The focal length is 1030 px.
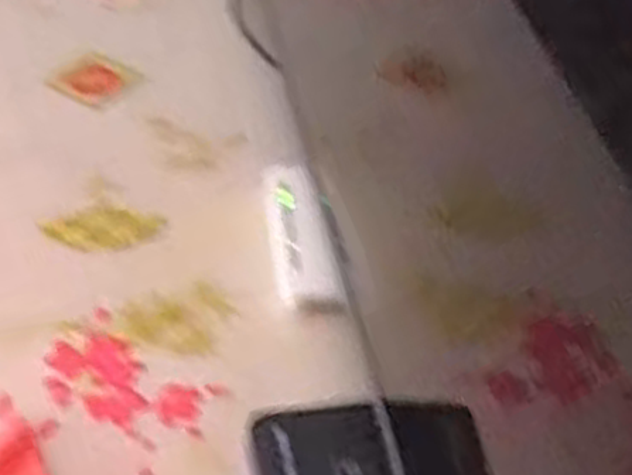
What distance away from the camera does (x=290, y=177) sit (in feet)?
2.773

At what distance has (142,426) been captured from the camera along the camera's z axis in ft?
2.201

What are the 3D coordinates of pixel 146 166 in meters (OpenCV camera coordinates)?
(-0.151, -0.063, 0.906)

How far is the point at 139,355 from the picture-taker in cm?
71.6

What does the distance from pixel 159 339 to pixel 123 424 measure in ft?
0.261

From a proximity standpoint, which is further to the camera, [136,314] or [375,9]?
[375,9]

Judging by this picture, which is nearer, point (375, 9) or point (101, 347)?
point (101, 347)

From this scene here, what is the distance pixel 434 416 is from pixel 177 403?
170 millimetres

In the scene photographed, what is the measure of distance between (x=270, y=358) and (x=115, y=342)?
11.1cm

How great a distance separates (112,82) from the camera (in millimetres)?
982

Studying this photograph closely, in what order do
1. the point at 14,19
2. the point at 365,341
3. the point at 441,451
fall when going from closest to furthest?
the point at 441,451
the point at 365,341
the point at 14,19

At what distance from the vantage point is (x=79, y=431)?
26.15 inches

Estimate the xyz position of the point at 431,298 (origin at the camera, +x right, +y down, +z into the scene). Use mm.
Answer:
(87, 47, 801)

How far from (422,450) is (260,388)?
4.44 inches

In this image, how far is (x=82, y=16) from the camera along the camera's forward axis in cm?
107.3

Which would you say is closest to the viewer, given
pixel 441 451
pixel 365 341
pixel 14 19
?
pixel 441 451

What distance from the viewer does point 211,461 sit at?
649 millimetres

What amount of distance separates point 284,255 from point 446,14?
47.6 centimetres

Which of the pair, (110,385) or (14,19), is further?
(14,19)

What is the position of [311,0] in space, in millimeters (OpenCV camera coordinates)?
(-6, -259, 1132)

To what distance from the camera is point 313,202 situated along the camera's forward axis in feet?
2.690

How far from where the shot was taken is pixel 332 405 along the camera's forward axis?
0.678 meters

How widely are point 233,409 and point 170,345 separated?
0.253 feet
